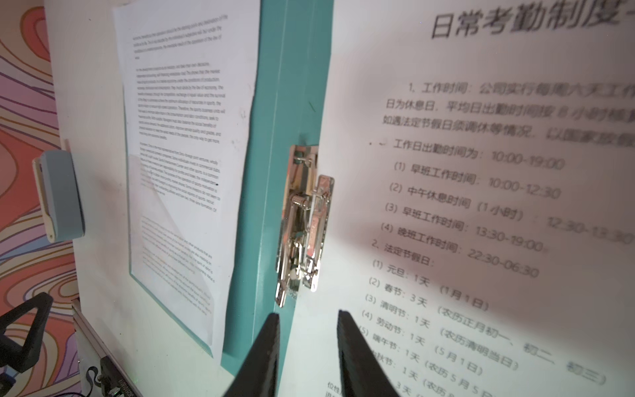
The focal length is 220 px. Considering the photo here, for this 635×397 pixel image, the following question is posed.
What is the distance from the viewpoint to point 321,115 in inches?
5.16

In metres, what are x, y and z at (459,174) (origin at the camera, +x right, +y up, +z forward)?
(0.068, 0.010, 0.098)

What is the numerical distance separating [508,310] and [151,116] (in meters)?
0.311

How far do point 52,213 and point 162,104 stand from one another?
1.172 ft

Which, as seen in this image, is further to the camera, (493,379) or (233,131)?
(233,131)

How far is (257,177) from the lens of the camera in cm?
16.3

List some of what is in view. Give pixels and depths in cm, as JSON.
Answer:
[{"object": "clip", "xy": [306, 220], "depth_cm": 14.3}]

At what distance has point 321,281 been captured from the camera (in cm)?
14.2

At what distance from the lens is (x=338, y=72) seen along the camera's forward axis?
121 mm

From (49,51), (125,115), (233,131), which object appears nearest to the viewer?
(233,131)

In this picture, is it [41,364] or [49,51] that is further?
[41,364]

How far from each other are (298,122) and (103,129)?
0.328 m

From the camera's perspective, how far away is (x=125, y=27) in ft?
0.799

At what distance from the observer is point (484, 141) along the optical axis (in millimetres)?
92

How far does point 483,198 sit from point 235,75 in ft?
0.546

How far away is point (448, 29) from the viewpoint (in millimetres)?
95

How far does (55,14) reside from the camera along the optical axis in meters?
0.371

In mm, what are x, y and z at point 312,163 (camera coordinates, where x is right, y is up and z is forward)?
(5, 20, 135)
